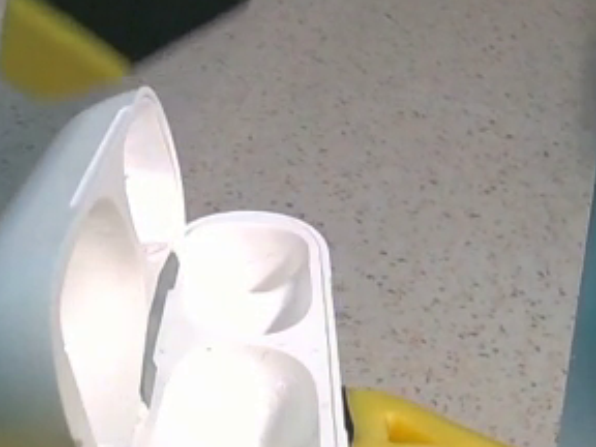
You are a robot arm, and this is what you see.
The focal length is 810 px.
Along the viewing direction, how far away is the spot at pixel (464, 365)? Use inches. approximately 15.1 inches
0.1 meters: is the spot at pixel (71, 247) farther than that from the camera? no
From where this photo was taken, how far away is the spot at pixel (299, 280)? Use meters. approximately 0.101 meters
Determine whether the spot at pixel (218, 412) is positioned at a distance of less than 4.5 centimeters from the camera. no
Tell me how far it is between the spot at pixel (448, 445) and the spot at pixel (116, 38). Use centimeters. approximately 13.7 centimeters
